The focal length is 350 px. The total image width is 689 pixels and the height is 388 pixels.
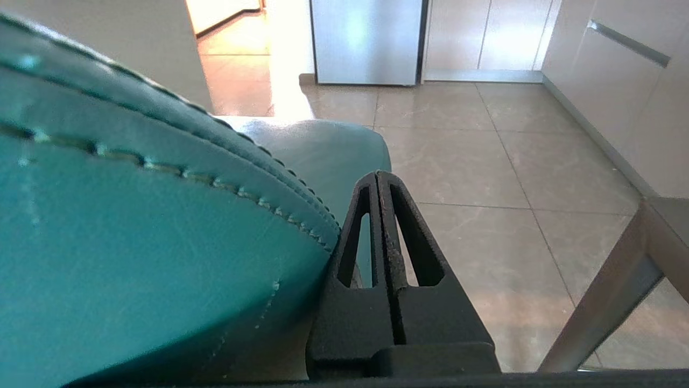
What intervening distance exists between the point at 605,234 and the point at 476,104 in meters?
1.031

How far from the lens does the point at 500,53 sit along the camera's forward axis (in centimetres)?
203.1

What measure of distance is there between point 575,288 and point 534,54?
1556 mm

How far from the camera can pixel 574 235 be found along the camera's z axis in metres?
1.159

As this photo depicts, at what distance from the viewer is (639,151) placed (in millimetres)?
1329

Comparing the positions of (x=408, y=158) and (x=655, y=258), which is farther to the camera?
(x=408, y=158)

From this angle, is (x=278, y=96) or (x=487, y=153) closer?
(x=487, y=153)

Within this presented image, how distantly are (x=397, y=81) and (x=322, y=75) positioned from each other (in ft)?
1.590

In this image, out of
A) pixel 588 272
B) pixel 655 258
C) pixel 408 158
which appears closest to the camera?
pixel 655 258

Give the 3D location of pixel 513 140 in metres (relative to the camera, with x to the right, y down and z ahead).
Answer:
(0.786, -0.261, 1.644)

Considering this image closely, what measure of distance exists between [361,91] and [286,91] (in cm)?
47.9

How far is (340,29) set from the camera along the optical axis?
2.021 metres

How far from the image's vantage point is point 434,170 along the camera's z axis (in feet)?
4.842

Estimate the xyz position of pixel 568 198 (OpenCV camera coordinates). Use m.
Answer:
(0.834, 0.011, 1.305)

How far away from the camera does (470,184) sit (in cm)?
138.9

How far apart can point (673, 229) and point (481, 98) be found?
180.6cm

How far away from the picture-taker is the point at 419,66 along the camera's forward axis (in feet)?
6.829

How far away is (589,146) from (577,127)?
0.189 metres

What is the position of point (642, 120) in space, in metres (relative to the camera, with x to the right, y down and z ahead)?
(1.134, -0.291, 1.323)

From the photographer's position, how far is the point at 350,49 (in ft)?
6.822

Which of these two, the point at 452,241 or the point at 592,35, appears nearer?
the point at 452,241

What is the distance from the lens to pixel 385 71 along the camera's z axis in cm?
212.1

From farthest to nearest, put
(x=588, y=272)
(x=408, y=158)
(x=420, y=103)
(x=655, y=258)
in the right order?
1. (x=420, y=103)
2. (x=408, y=158)
3. (x=588, y=272)
4. (x=655, y=258)
